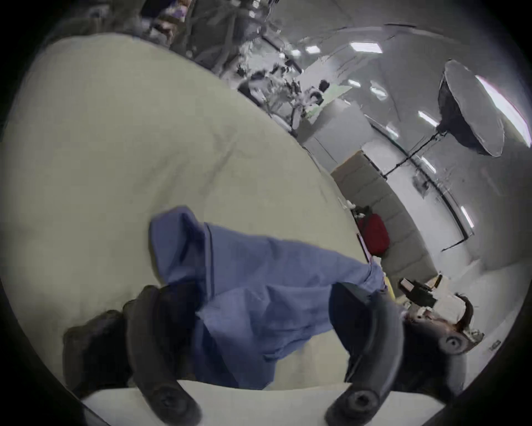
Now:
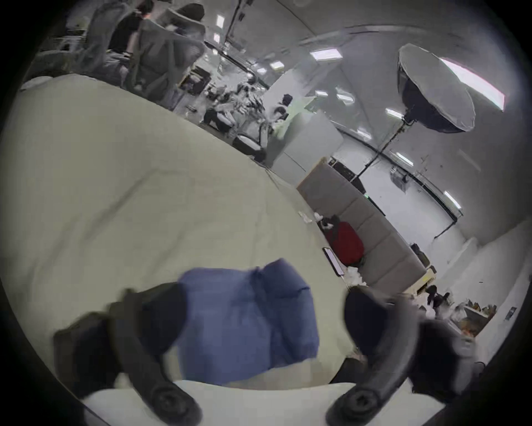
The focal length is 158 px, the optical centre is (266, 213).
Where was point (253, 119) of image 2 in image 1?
[286, 99]
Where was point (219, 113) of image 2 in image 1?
[252, 89]
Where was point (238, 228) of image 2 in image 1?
[311, 201]
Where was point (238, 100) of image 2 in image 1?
[273, 79]
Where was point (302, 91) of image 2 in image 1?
[337, 79]
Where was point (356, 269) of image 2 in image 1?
[379, 259]
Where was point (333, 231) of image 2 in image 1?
[364, 221]
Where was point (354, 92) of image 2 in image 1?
[388, 88]
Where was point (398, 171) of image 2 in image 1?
[420, 175]
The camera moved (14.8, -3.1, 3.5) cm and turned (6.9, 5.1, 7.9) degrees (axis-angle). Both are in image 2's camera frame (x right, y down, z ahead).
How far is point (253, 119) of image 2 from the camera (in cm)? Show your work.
In image 1: (286, 99)
Lens distortion: too large to triangulate
Estimated depth ≈ 324.0 cm
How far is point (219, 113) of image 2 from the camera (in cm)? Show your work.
In image 1: (252, 89)
Lens distortion: too large to triangulate
Estimated depth ≈ 297.4 cm
